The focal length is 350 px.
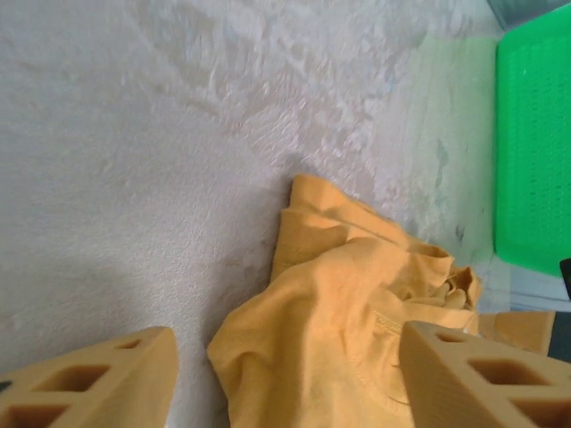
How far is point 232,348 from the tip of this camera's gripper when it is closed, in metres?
0.028

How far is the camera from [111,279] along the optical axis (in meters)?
0.094

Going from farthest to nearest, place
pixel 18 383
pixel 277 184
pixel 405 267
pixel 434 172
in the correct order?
pixel 434 172 → pixel 405 267 → pixel 277 184 → pixel 18 383

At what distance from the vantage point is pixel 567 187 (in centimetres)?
39.2

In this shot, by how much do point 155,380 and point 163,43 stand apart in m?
0.094

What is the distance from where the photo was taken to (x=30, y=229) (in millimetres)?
80

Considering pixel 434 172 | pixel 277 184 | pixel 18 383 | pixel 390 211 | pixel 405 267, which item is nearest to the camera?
pixel 18 383

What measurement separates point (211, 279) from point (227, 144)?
1.88 inches

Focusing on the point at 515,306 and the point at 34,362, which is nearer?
the point at 34,362

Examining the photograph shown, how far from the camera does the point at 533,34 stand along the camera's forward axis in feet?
1.363

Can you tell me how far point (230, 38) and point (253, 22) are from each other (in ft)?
0.049

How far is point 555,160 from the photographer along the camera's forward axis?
40.0cm

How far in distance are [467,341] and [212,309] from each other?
79 mm

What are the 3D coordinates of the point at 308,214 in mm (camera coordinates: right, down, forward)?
(11, 1, 143)

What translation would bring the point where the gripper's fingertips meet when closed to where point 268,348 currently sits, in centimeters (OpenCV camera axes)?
(-0.5, 1.1, 2.1)

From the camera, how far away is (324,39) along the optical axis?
0.166 meters

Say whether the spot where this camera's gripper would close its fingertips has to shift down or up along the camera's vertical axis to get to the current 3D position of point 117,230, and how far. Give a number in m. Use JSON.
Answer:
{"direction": "up", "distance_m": 0.029}

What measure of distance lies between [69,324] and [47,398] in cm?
3.0

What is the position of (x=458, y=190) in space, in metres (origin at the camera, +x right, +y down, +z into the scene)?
(0.172, -0.021, 0.338)

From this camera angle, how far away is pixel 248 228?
0.132m

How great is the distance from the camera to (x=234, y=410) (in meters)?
0.109

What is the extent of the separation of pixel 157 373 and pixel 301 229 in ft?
0.251

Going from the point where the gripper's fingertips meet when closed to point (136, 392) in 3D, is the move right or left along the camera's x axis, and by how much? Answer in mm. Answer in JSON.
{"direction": "left", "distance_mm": 31}

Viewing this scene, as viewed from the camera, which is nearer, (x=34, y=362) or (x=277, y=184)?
(x=34, y=362)

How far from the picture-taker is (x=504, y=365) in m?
0.071

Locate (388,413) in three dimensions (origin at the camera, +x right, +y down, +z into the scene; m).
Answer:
(0.051, 0.096, 0.163)

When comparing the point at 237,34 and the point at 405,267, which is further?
the point at 405,267
